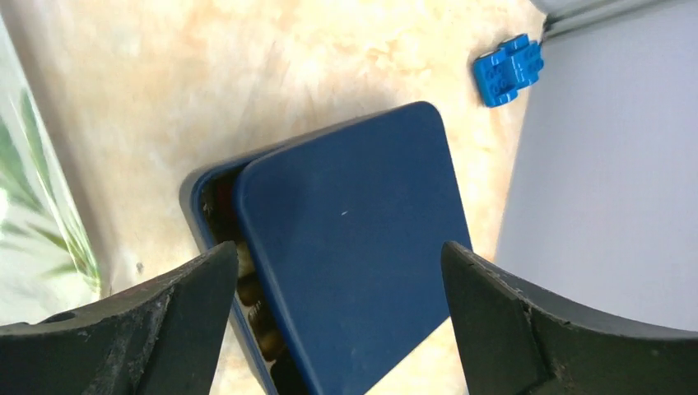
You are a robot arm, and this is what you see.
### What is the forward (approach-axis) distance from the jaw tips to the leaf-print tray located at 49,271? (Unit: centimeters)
2.2 cm

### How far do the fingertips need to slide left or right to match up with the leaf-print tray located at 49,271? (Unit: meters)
Left 0.173 m

